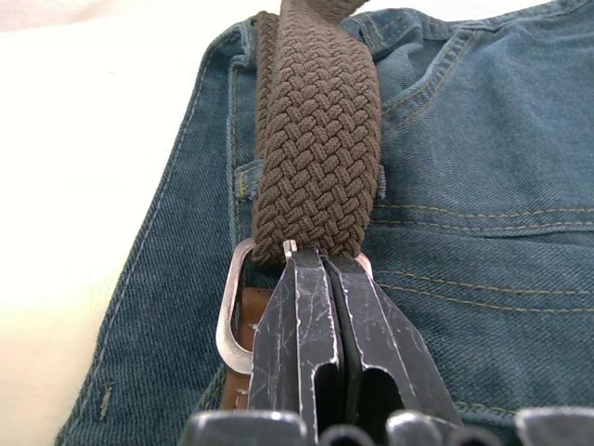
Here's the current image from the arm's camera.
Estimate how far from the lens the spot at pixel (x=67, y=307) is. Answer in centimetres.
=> 11.0
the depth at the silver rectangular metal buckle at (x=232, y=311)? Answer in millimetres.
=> 97
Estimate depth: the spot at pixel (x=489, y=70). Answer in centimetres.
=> 18.5
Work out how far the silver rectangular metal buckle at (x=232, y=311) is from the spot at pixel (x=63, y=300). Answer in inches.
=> 2.2
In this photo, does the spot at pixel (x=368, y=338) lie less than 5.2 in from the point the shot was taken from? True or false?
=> true
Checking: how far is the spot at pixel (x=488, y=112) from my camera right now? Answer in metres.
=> 0.165
